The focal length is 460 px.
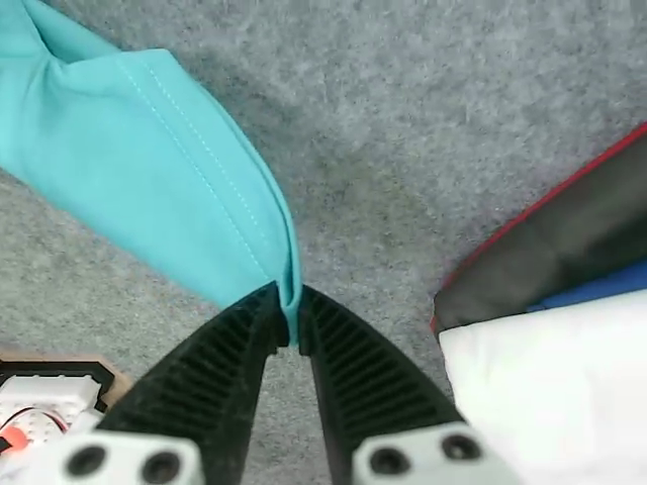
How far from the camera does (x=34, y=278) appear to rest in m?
0.221

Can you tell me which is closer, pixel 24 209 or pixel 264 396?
pixel 24 209

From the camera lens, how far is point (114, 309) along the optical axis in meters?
0.227

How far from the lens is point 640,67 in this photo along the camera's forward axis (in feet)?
0.501

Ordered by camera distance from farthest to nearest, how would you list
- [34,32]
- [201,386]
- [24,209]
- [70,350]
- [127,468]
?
1. [70,350]
2. [24,209]
3. [34,32]
4. [201,386]
5. [127,468]

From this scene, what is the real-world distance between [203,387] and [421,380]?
4.3 cm

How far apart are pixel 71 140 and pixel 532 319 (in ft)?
0.550

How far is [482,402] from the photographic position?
0.441 ft

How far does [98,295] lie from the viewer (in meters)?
0.223

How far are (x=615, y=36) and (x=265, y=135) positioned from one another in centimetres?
12.2

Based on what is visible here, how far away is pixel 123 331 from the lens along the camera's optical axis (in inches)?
9.24

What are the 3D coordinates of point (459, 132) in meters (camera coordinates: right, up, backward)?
(0.052, 0.038, -0.168)

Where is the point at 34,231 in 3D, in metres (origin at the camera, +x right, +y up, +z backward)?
(-0.127, 0.002, -0.207)

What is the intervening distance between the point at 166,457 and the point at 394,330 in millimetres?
157

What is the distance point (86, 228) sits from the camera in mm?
203

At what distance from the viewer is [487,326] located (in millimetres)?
143

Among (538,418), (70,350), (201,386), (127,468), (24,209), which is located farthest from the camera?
(70,350)

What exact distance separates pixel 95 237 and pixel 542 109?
7.43 inches

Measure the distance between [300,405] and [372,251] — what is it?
10.7cm

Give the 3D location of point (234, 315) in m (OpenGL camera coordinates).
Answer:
(-0.021, -0.020, -0.115)

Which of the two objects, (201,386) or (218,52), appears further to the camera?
(218,52)

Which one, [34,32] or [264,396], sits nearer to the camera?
[34,32]

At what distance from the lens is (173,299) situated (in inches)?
8.69
